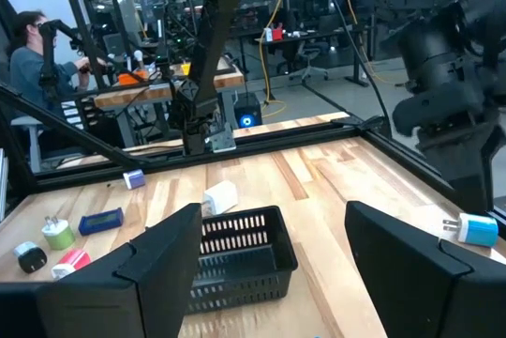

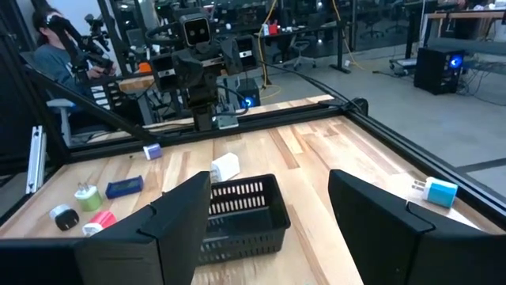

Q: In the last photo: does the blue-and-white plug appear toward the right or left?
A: right
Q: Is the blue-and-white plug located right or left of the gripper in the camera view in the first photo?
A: right
